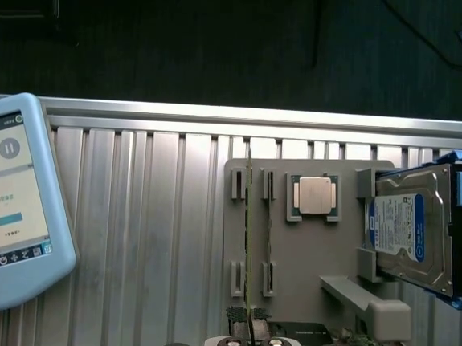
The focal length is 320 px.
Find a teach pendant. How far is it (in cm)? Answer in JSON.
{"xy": [12, 209], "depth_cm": 34.6}
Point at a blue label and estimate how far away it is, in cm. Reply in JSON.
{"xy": [406, 233], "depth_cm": 29.1}
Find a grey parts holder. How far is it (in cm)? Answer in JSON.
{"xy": [297, 265], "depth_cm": 37.8}
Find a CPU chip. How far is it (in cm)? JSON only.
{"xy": [314, 196], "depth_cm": 36.9}
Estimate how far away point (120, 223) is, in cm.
38.3
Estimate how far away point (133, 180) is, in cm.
38.6
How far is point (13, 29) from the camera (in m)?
1.217
